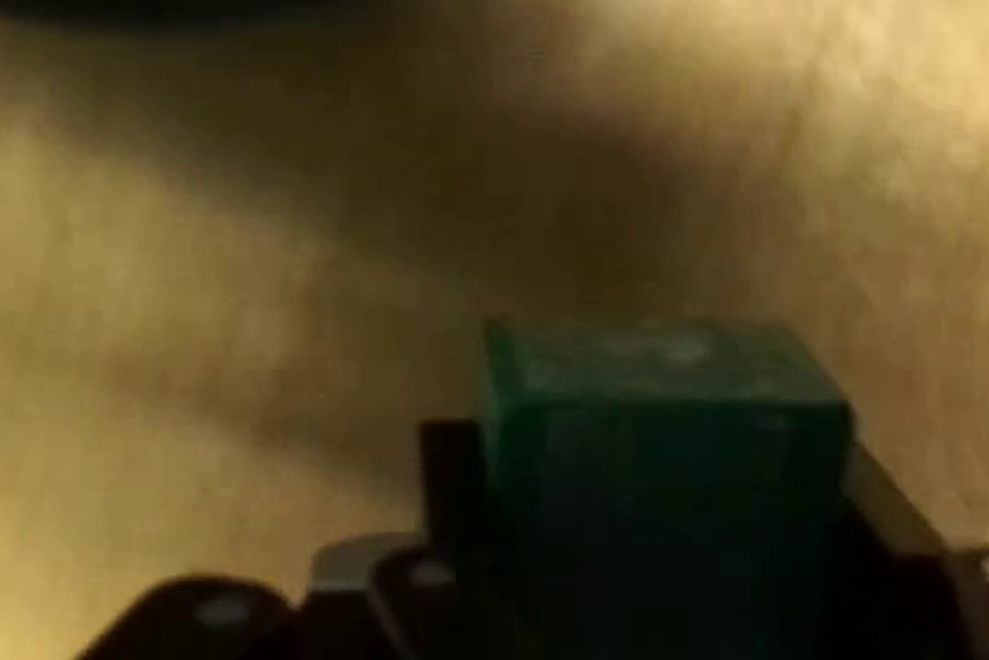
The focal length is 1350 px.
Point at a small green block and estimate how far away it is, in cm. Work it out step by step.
Pixel: (664, 554)
Edges: (493, 523), (839, 523)
Size in the image = 839 - 493 = 346 px
Physical size ≈ 3.7 cm
Depth = focal length × physical size / size in the image = 1350 × 3.7 / 346 = 14.4 cm
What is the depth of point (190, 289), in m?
0.285
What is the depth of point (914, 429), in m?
0.283
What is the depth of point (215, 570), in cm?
29.1
